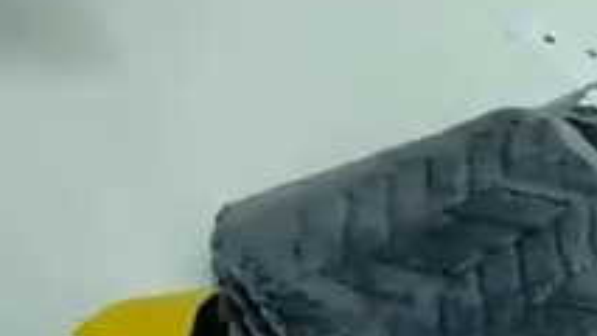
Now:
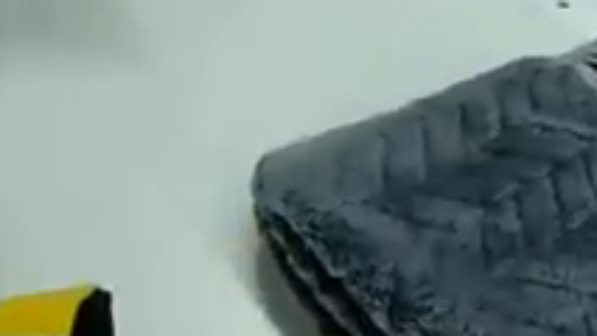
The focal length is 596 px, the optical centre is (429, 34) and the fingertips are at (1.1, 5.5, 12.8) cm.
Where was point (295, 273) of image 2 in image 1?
[252, 333]
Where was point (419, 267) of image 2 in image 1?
out of view
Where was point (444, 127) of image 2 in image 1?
[409, 185]
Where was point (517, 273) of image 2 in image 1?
out of view
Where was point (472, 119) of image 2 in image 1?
[439, 177]
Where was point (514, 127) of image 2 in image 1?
[483, 191]
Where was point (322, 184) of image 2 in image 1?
[281, 247]
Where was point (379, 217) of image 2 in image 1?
[336, 287]
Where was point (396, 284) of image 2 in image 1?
out of view
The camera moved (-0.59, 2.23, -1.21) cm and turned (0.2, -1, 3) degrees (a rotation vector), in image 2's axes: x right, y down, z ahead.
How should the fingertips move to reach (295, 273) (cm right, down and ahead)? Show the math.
In image 1: (252, 333)
Lens distortion: too large to triangulate
Estimated depth ≈ 19.3 cm
Right of the camera ≈ -4.7 cm
Down from the camera ≈ 8.4 cm
From the fingertips = (right, down, depth) - fingertips = (-4.7, 8.4, 19.3) - (1.1, 5.5, 12.8) = (-5.8, 2.9, 6.5) cm
Is that point where the fingertips would close? no
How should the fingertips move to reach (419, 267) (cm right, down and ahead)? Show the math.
In image 1: out of view, so can't triangulate
Estimated depth ≈ 16.9 cm
Right of the camera ≈ -0.3 cm
Down from the camera ≈ 7.0 cm
From the fingertips = (right, down, depth) - fingertips = (-0.3, 7.0, 16.9) - (1.1, 5.5, 12.8) = (-1.4, 1.5, 4.1) cm
Is that point where the fingertips would close? no
